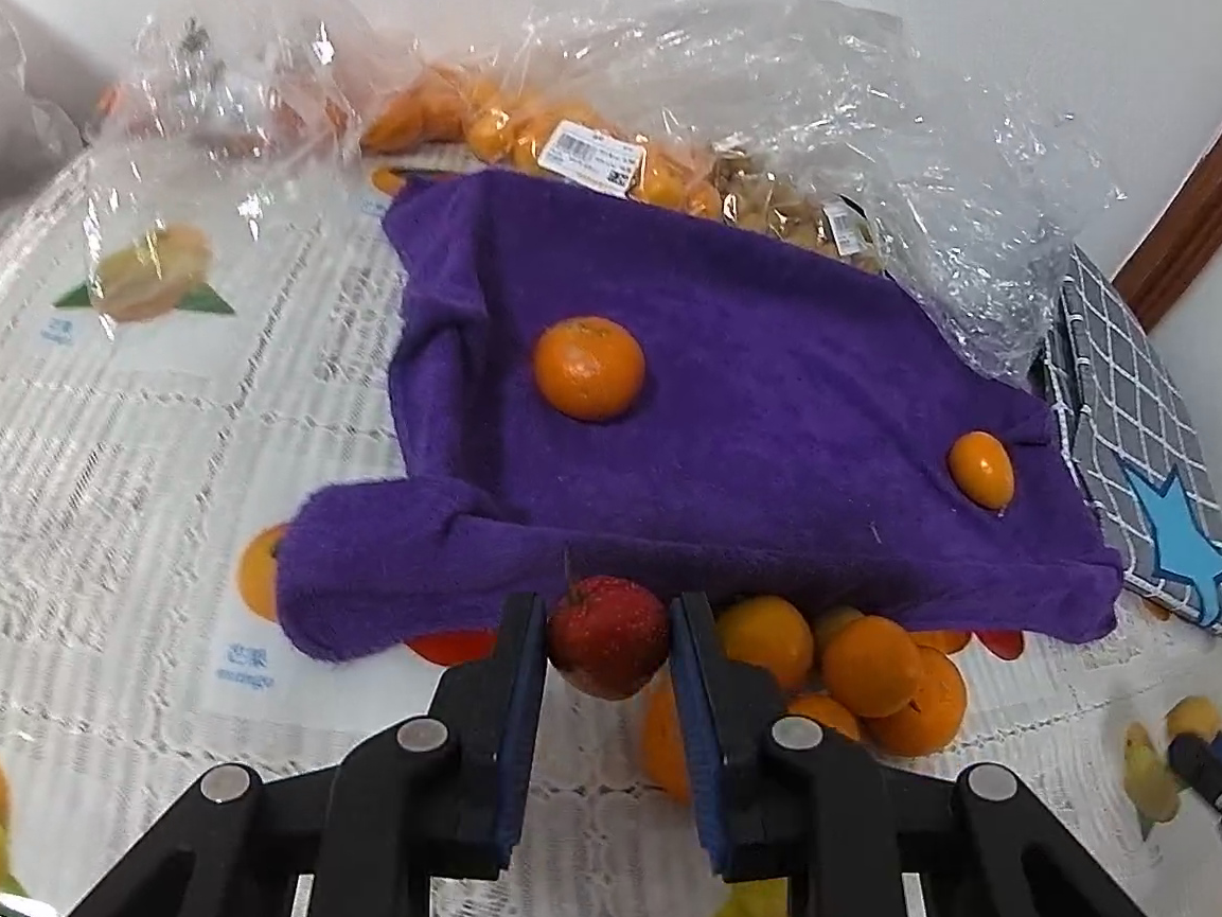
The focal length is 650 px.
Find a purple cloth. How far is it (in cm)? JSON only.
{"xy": [777, 458], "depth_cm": 27.4}
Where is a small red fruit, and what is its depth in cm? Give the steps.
Position in the image: (606, 635)
Endpoints: (573, 685), (644, 587)
Apparent size = √((644 − 573)² + (685 − 587)²) = 121 px
Actual size ≈ 2.2 cm
Depth = focal length × actual size ÷ apparent size = 650 × 2.2 ÷ 121 = 11.8 cm
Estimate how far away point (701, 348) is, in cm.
30.8
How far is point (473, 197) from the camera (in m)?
0.275
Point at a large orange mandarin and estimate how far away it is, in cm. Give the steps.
Position in the image: (589, 363)
Endpoints: (533, 369), (644, 369)
Apparent size = 644 − 533 = 111 px
Actual size ≈ 4.2 cm
Depth = focal length × actual size ÷ apparent size = 650 × 4.2 ÷ 111 = 24.6 cm
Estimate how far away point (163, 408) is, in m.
0.194
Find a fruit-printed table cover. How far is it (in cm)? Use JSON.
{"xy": [153, 477], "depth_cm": 17.8}
